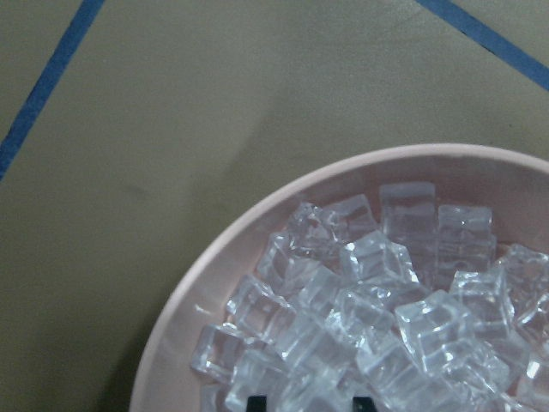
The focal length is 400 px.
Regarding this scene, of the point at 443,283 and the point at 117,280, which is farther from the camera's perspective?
the point at 117,280

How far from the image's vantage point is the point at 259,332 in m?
0.18

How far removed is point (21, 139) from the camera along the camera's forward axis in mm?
214

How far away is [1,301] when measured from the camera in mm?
222

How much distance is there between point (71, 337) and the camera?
225 mm

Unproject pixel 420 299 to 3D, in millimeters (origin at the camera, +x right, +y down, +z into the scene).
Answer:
(62, 41, 170)

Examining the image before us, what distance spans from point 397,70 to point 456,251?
10.2 centimetres

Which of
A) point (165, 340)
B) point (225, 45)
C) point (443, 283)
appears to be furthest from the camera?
point (225, 45)

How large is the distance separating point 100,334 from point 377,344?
0.509 ft

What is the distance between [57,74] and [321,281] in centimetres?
17.5

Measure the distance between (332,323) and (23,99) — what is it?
19.7cm

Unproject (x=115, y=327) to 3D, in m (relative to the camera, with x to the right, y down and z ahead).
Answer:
(-0.091, 0.070, 0.225)

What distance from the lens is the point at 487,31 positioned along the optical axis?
21.4cm

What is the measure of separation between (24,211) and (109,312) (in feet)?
0.24

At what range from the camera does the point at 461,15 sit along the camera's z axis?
21.3cm

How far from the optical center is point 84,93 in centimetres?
21.3

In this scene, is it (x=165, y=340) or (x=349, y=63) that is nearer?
(x=165, y=340)

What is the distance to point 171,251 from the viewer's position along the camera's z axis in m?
0.22

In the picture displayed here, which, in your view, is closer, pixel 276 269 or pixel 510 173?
pixel 510 173

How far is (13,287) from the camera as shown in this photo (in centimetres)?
22.1

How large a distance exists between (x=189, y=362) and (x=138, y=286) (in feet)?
0.23

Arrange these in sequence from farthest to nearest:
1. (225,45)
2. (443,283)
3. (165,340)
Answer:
(225,45), (443,283), (165,340)

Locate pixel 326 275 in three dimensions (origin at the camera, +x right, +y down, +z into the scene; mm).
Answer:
(22, 31, 175)
